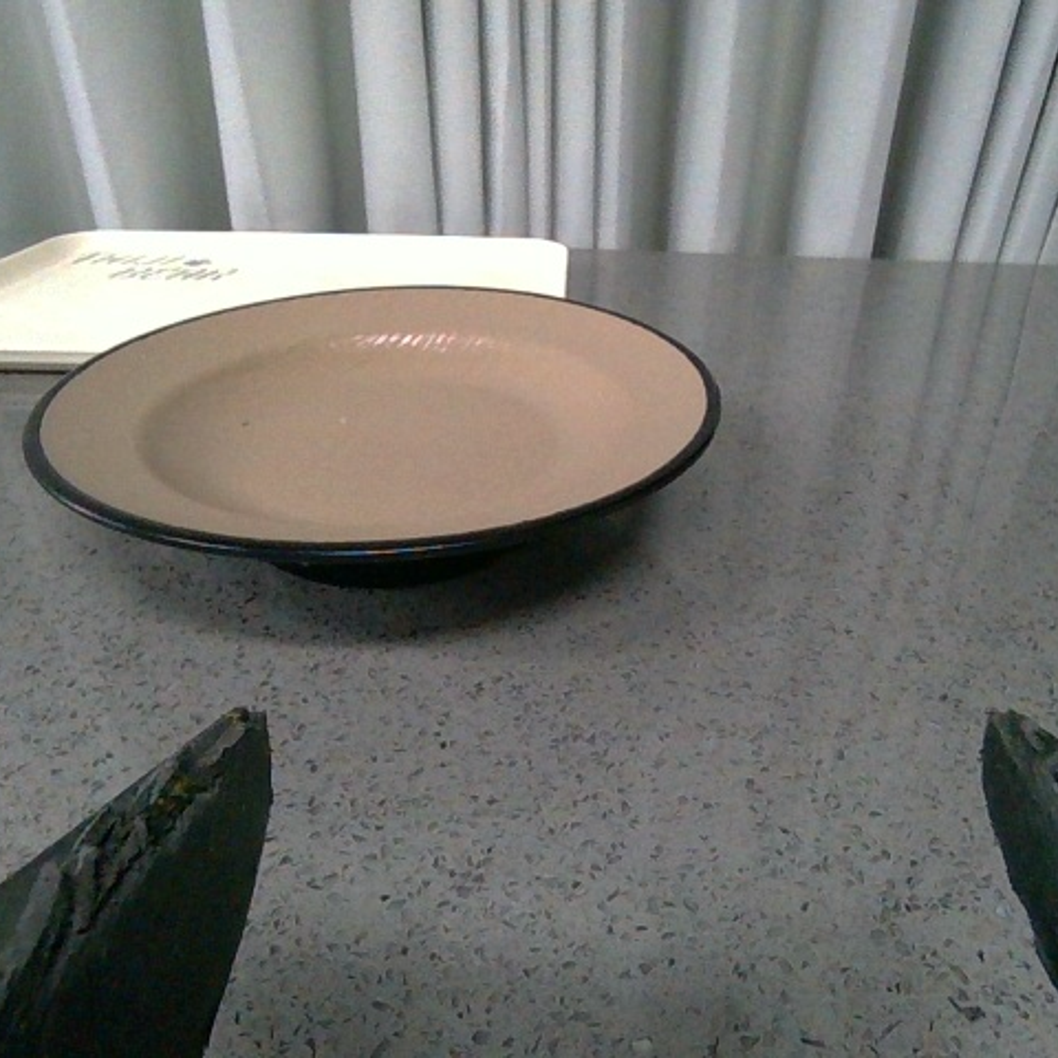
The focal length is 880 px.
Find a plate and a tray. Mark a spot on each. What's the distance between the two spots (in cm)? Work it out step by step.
Plate: pixel (318, 435), depth ~ 34.0 cm
Tray: pixel (58, 303), depth ~ 54.4 cm
Difference in the image plane ~ 24.0 cm
Depth difference = 54.4 - 34.0 = 20.4 cm
Total distance = sqrt(difference in the image plane**2 + depth difference**2) = sqrt(24.0**2 + 20.4**2) = 31.5 cm
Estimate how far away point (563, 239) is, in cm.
69.9
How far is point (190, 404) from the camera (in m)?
0.32
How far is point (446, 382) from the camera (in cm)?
36.8
